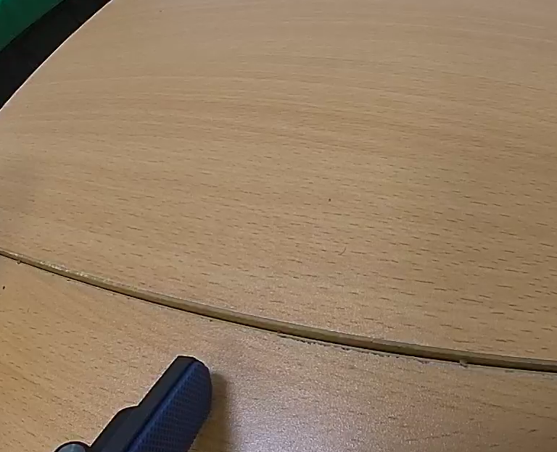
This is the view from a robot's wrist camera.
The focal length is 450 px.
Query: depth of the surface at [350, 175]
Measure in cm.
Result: 16.4
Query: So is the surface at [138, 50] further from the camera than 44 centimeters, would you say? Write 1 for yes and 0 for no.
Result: 0
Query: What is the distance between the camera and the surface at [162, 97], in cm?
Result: 22.4
